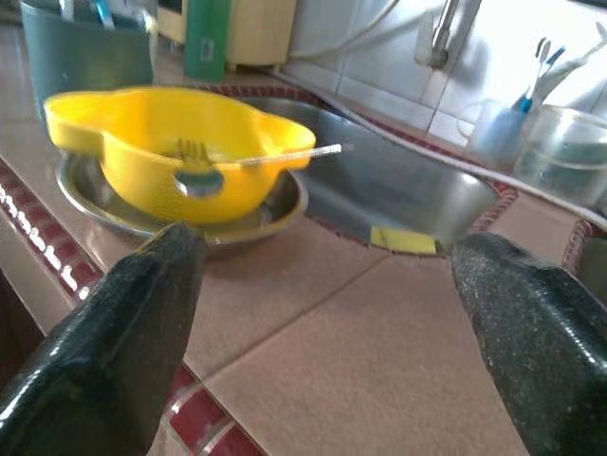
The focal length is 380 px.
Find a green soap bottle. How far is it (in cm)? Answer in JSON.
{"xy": [207, 14], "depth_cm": 53.0}
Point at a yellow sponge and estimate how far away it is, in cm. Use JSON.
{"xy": [396, 239], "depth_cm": 56.1}
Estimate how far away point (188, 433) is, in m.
0.14
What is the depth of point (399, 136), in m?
0.57
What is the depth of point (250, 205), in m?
0.22
